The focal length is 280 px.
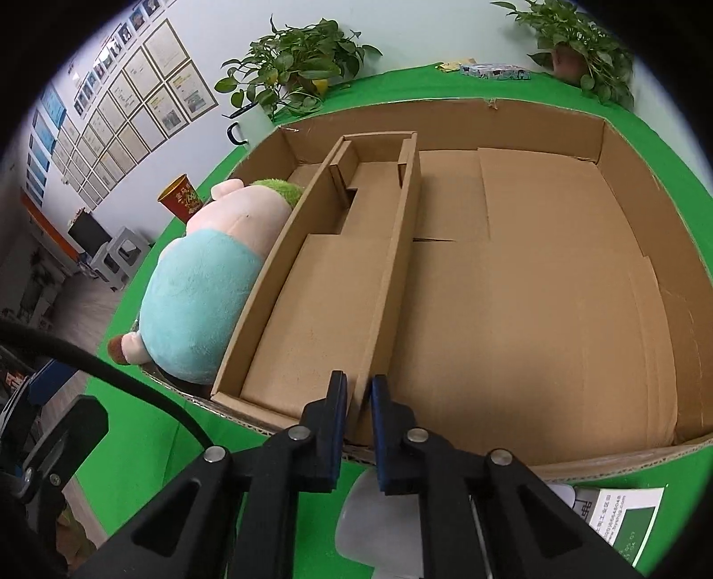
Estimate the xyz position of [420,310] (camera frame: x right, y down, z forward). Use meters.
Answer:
(0.042, 0.002, 0.190)

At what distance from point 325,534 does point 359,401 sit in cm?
11.0

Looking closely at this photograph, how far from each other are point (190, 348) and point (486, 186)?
29.2 centimetres

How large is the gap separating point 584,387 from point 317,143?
1.340 feet

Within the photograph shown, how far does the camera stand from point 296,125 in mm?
319

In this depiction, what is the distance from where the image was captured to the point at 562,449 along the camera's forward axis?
0.378 ft

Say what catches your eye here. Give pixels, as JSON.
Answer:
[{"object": "white hair dryer", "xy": [379, 526]}]

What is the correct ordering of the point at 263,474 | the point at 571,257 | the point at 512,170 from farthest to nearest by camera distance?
1. the point at 512,170
2. the point at 571,257
3. the point at 263,474

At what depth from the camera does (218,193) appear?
211 millimetres

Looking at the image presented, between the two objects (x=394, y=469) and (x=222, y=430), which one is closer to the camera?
(x=394, y=469)

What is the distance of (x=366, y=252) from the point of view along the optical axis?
18.4 cm

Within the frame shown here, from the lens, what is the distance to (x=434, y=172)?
27.8 cm

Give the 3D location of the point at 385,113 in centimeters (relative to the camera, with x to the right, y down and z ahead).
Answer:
(3.1, -24.2, 27.9)

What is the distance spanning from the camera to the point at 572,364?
0.453ft

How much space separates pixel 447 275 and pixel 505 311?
2.06 inches

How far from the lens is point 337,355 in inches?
5.86

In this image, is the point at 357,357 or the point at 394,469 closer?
the point at 394,469

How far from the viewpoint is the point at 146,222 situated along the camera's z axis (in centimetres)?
180.2
